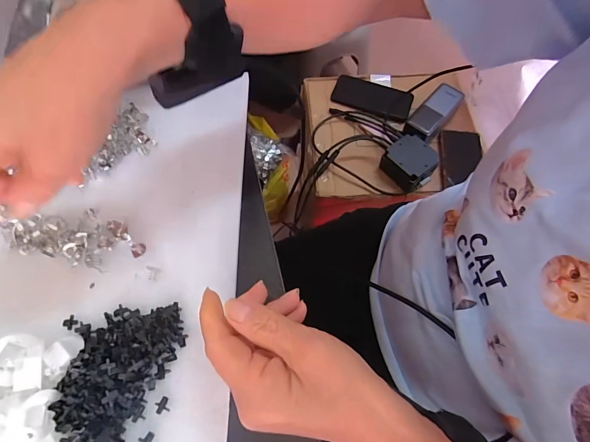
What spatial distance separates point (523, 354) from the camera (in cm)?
22.8

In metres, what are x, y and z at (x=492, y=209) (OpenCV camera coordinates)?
(0.147, -0.008, 0.250)

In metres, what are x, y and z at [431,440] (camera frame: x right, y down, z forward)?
(0.080, 0.128, 0.196)

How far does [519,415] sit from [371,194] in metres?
0.425

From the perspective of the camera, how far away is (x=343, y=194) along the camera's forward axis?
2.047 feet

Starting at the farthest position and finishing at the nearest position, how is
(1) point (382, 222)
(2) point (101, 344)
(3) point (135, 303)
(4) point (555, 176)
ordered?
(1) point (382, 222), (3) point (135, 303), (2) point (101, 344), (4) point (555, 176)

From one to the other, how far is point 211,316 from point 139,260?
0.321ft

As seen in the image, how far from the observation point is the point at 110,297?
0.854 feet

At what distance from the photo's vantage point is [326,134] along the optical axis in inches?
26.73

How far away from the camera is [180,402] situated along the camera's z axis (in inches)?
9.14

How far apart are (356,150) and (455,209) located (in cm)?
34.9

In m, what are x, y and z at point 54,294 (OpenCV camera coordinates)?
(-0.187, 0.057, 0.263)

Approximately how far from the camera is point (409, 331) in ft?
1.089

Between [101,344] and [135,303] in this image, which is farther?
[135,303]

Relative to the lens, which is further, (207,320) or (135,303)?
(135,303)

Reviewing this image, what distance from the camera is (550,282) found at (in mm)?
221

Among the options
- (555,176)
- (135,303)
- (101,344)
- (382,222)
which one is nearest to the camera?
(555,176)

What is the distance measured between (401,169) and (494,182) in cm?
35.7

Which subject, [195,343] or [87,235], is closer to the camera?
[195,343]

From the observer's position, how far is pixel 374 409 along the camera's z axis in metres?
0.187

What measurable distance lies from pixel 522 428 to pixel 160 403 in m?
0.257

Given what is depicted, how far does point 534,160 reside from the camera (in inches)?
8.65

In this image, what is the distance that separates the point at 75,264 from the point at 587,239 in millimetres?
355
